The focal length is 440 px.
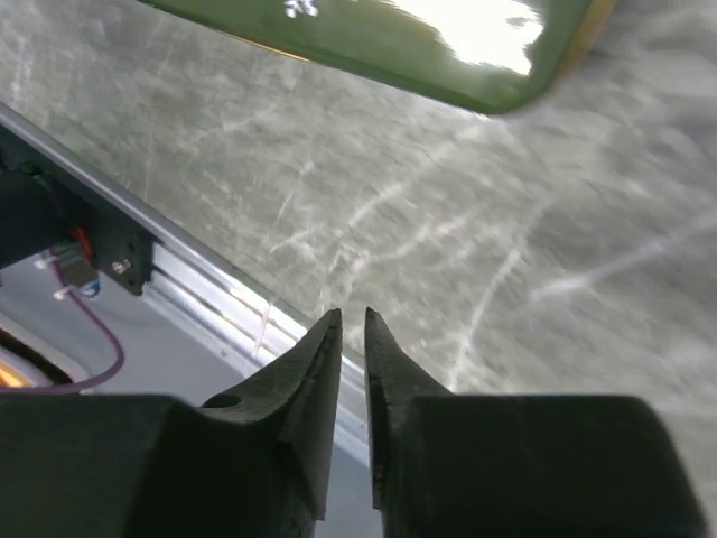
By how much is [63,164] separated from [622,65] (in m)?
0.359

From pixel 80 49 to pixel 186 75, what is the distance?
0.087m

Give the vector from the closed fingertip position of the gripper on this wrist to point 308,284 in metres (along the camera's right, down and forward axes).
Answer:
(-0.031, -0.008, 0.124)

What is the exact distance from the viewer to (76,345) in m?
0.488

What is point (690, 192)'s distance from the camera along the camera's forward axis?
15.7 centimetres

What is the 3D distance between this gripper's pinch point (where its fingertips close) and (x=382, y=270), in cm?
9.4

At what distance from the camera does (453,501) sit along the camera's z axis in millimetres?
29

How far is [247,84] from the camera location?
0.730 ft

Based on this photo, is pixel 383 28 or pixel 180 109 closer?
pixel 383 28

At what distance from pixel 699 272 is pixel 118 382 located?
20.96 inches

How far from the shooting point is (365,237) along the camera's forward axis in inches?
9.22

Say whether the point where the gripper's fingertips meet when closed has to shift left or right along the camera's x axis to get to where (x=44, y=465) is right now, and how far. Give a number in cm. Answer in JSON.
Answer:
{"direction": "left", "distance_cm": 1.8}

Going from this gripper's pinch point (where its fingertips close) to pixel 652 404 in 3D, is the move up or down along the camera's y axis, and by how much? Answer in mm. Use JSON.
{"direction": "down", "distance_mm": 46}

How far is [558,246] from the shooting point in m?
0.189

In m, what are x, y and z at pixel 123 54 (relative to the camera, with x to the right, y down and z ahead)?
(-0.140, -0.123, 0.252)

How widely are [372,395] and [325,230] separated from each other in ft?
0.564

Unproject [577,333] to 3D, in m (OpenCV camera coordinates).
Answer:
(0.098, 0.031, 0.204)

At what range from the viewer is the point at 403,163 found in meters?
0.204

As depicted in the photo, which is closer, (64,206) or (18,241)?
(18,241)

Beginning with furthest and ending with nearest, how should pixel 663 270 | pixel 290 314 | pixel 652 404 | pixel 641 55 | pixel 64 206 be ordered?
1. pixel 64 206
2. pixel 290 314
3. pixel 652 404
4. pixel 663 270
5. pixel 641 55

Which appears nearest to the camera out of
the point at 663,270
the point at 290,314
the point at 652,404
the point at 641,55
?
the point at 641,55

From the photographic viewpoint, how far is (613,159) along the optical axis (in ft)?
0.535

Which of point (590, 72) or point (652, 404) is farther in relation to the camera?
point (652, 404)

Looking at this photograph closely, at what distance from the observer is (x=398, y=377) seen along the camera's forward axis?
8.8 centimetres

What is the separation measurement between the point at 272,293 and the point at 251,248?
33mm

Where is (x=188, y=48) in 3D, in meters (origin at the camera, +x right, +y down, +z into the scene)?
(-0.093, -0.114, 0.228)

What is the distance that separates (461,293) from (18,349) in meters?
0.537
